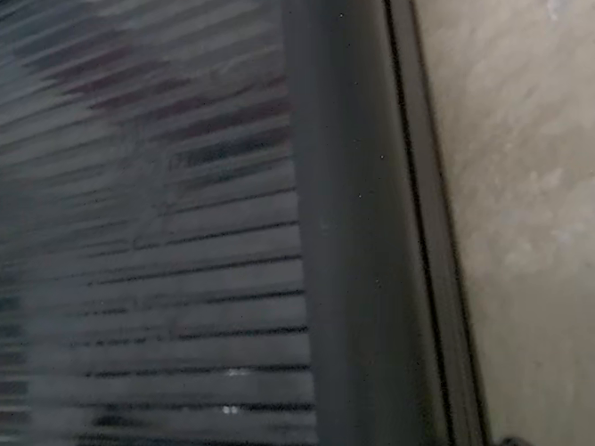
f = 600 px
need distance the surface at x=465, y=256 to the surface at x=367, y=271
Report lengths in cm.
Answer:
About 5.3 cm
what's the real distance the surface at x=6, y=13 to the surface at x=154, y=147
Report lengths in cm.
Answer:
About 7.1 cm
Depth of the surface at x=318, y=440 from the viewer, in cm?
Answer:
About 10.5 cm
Straight-line distance, the surface at x=582, y=73 to the surface at x=321, y=138, in cm?
Answer:
About 7.2 cm
camera to the surface at x=321, y=138 longer than camera to the surface at x=465, y=256?
Answer:
No
Going by depth from the camera, is the surface at x=582, y=73 the nearer one relative to the surface at x=367, y=271?
Answer:
No
